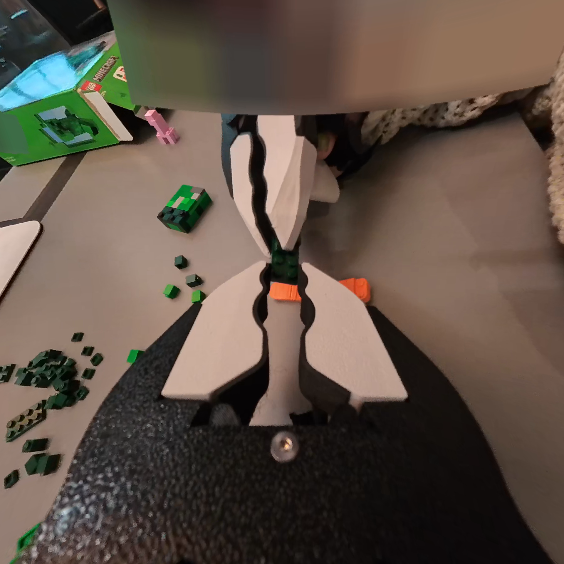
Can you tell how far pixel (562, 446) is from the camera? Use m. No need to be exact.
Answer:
0.11 m.
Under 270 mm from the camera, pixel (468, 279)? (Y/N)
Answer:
Y.
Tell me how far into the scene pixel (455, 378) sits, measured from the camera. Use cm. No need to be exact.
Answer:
13 cm.
